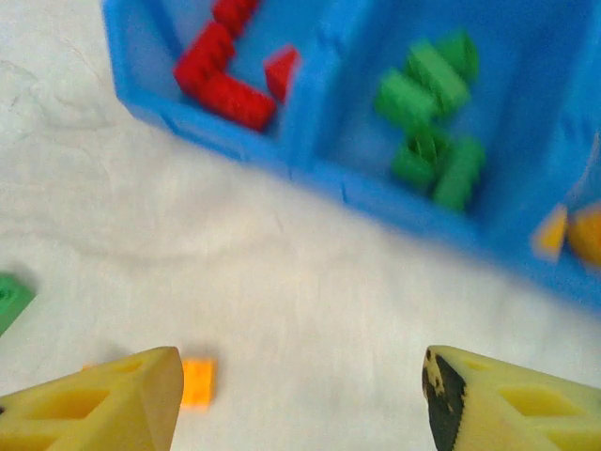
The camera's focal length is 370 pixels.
### The red lego at column 228, row 98: which way does the green brick at column 426, row 68 have to move to get there, right or left?
left

### Is the green lego at column 404, row 102 to the left of the parallel jaws? (yes/no)
no

### Toward which side of the frame must the green lego at column 404, row 102 be moved to get to the orange square brick at column 199, row 371? Say left or right.
left

### Considering only the image's vertical axis, to reach the green lego at column 404, row 102, which way does the orange square brick at column 199, row 371 need to move?
up

### If the gripper has to avoid the red lego at column 228, row 98, which way should it move vertically in the image, up or down?
down

### Down or up in the picture: which way must the green brick at column 426, row 68 go to end up at the orange square brick at column 199, row 371?
down

